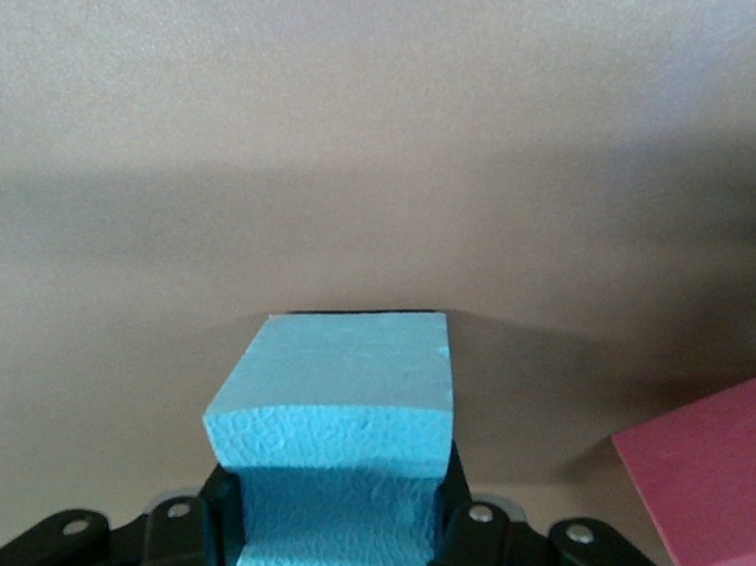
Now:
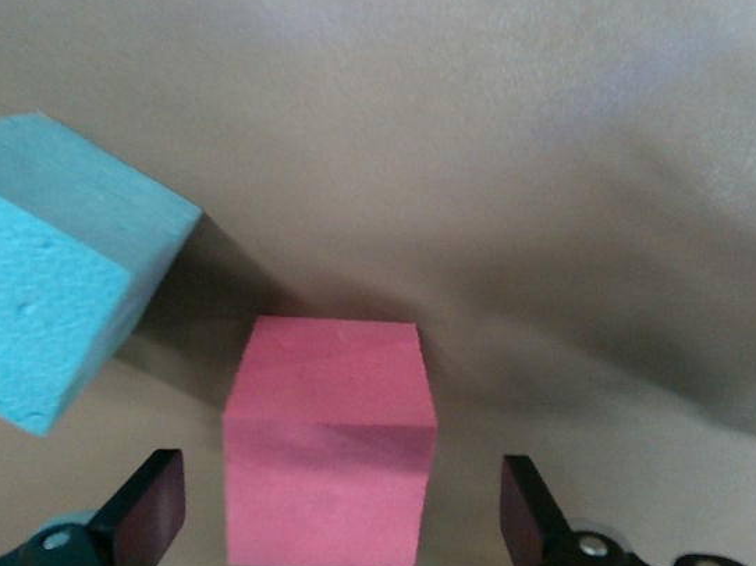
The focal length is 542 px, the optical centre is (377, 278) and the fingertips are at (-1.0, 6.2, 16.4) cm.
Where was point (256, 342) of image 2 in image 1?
[638, 470]
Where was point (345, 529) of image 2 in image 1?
out of view
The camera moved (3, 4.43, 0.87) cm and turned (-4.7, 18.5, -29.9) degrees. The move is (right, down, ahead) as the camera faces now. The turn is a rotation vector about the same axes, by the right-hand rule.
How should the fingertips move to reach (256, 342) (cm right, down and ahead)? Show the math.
Same point in image 1: (638, 470)
Lens distortion: small
With the camera's turn undone = (638, 470) rotated by (4.7, -18.5, 29.9) degrees = (344, 464)
Shift in y = 464 - 342 = 122 px
Pixels from centre = 464 - 278 = 186 px
Depth = (focal length × move down - pixels from centre × move ahead) / shift = (542 × 4.43 - 186 × 0.87) / 122 = (2401.06 - 161.82) / 122 = 2239.24 / 122 = 18.4 cm
Right of the camera = (x - centre x) × depth / focal length = (256 - 377) × 18.4 / 542 = -4.1 cm
Down from the camera = (y - centre y) × depth / focal length = (342 - 278) × 18.4 / 542 = 2.2 cm
Offset = (right, down, depth) - fingertips = (-4.1, 2.2, 18.4) - (-1.0, 6.2, 16.4) = (-3.1, -4.0, 2.0) cm
If I closed now, would that point be between the fingertips? no
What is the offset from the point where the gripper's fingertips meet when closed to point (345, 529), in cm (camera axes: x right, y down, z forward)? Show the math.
Same point in image 1: out of view, so can't triangulate
Depth by eye ≈ 16.3 cm
Right of the camera = (x - centre x) × depth / focal length = (345 - 377) × 16.3 / 542 = -1.0 cm
Down from the camera = (y - centre y) × depth / focal length = (529 - 278) × 16.3 / 542 = 7.5 cm
Offset = (right, down, depth) - fingertips = (-1.0, 7.5, 16.3) - (-1.0, 6.2, 16.4) = (0.0, 1.3, -0.1) cm
If I closed now, would that point be between the fingertips? maybe
